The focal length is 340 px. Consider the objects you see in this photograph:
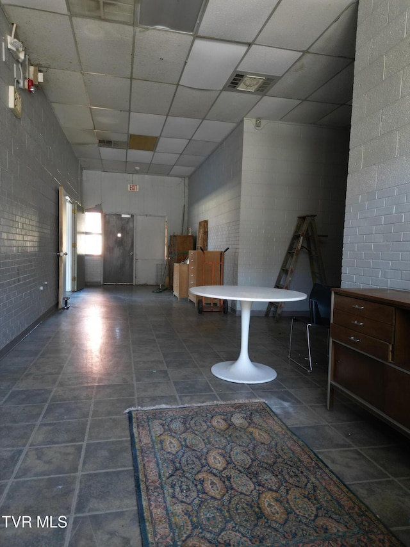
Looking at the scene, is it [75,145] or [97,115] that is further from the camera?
[75,145]

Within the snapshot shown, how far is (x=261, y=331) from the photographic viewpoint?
4859 mm

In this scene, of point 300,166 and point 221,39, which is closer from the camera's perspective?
point 221,39

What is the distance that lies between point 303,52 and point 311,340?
3470 mm

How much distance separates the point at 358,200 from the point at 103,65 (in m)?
3.53

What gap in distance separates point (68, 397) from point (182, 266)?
4939 millimetres

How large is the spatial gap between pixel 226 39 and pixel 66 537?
14.3ft

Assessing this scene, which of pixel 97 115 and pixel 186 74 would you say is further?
pixel 97 115

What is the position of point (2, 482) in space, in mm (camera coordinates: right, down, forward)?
(-943, 971, 1581)

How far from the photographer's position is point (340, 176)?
6.18 metres

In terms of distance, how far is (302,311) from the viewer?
20.4 ft

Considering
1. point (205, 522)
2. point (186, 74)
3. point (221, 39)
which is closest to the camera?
point (205, 522)

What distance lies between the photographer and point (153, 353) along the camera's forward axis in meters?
3.69

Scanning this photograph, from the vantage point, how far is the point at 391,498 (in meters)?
1.56

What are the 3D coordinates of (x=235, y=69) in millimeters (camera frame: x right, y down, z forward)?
(384, -2569, 4289)

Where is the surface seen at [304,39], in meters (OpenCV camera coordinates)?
(1.08, -2.53, 3.68)

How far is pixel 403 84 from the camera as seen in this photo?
2434 mm

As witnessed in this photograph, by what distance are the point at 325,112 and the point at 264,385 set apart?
4.65 m

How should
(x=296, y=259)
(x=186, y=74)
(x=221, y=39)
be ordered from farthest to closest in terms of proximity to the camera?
(x=296, y=259), (x=186, y=74), (x=221, y=39)

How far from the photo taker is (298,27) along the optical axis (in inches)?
137

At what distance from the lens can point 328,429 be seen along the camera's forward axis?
217 centimetres

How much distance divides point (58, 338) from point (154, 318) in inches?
66.5

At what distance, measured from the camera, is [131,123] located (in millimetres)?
6238
